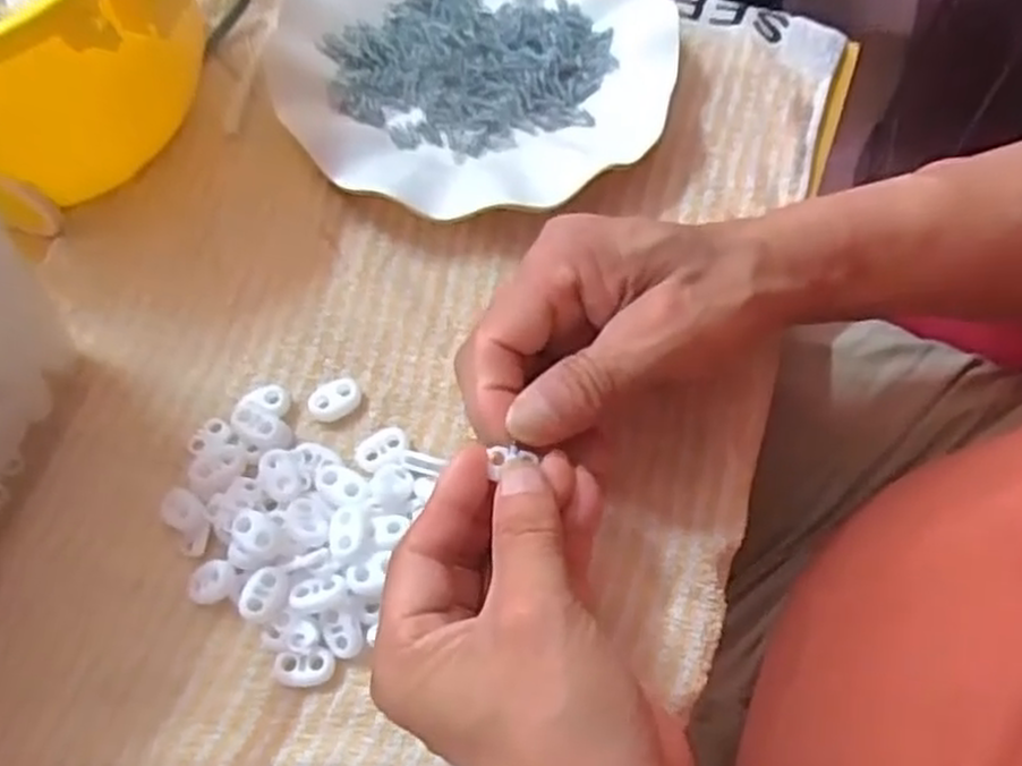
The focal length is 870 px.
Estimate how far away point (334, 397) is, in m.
0.36
